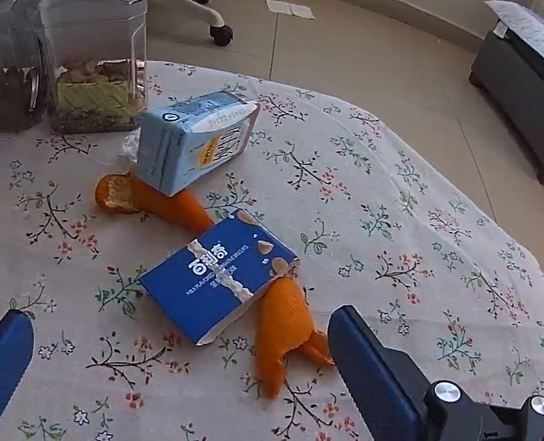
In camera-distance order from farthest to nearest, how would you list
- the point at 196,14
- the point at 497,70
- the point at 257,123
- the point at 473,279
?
the point at 497,70 > the point at 196,14 > the point at 257,123 > the point at 473,279

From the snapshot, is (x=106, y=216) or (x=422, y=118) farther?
(x=422, y=118)

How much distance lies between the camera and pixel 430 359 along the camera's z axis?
0.259 m

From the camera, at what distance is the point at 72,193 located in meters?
0.270

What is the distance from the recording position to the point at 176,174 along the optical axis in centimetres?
23.8

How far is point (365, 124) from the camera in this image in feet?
1.384

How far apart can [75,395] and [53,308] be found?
61mm

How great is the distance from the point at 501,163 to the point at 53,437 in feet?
3.933

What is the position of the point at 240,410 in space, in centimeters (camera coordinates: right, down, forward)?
(-1.4, 11.4, 21.2)

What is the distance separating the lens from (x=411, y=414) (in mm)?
73

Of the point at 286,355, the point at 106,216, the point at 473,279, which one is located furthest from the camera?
the point at 473,279

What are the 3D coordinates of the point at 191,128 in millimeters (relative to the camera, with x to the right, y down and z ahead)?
(-48, -57, 228)

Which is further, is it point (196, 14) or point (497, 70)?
point (497, 70)

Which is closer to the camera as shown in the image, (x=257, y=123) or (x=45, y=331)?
(x=45, y=331)

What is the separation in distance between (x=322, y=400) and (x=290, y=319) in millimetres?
59

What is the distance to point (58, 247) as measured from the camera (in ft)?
0.789

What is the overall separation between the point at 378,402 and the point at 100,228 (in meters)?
0.234

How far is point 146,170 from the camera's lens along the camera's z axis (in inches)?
9.56

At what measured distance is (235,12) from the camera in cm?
115.7

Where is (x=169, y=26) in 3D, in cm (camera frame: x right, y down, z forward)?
(-27.8, -57.5, 100.2)

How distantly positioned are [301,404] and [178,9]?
3.359 feet

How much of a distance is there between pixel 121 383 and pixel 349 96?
3.039 ft

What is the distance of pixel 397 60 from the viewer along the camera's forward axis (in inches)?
47.93
